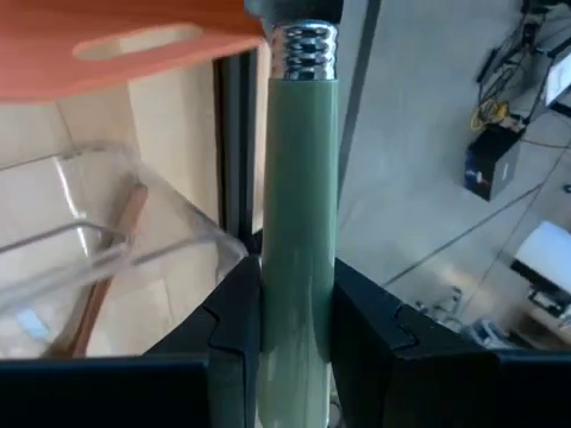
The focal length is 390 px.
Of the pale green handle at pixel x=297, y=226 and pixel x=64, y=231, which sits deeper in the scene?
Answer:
pixel x=64, y=231
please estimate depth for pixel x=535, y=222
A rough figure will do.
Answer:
about 506 cm
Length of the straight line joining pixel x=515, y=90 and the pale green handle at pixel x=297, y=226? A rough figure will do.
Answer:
about 313 cm
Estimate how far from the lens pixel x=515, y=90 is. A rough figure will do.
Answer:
about 268 cm
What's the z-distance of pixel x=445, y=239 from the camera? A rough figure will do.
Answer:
about 360 cm
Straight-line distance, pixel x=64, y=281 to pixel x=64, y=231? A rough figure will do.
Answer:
about 4 cm
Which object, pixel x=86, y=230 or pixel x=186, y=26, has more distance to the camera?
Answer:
pixel x=86, y=230
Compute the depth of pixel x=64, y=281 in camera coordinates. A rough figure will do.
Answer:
about 25 cm
